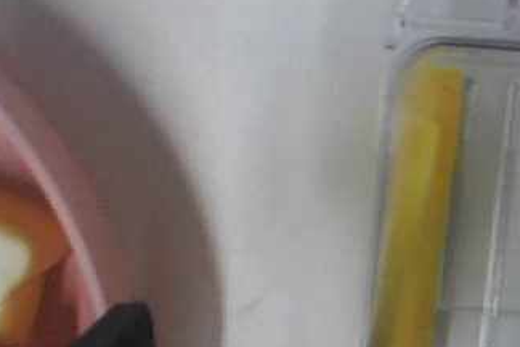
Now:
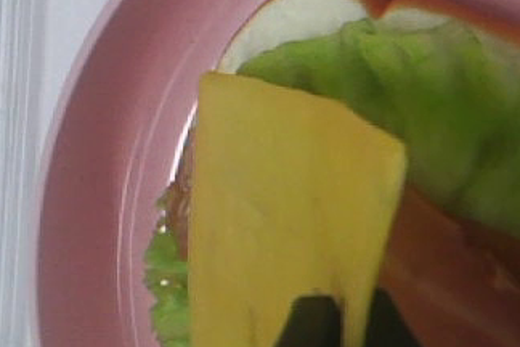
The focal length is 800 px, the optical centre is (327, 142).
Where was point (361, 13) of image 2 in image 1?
out of view
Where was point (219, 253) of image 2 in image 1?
out of view
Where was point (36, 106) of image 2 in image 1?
out of view
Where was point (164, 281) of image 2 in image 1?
out of view
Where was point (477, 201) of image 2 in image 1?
out of view
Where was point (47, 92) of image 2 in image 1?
out of view
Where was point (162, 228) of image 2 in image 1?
out of view
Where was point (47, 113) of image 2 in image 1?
out of view
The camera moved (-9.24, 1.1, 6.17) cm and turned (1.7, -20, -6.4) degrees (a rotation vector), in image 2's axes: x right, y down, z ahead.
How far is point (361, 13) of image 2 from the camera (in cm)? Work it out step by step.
In image 1: out of view, so can't triangulate
Estimated depth ≈ 16.2 cm
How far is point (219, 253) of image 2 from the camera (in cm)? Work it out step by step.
In image 1: out of view, so can't triangulate
Estimated depth ≈ 16.2 cm
